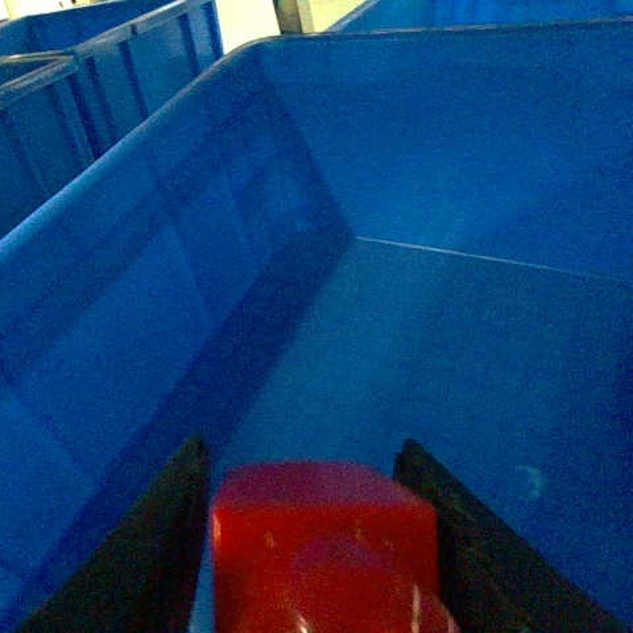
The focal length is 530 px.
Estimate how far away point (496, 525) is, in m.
0.08
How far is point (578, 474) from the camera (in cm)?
27.8
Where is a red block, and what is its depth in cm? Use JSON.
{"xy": [322, 546], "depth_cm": 7.4}
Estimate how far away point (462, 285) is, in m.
0.38
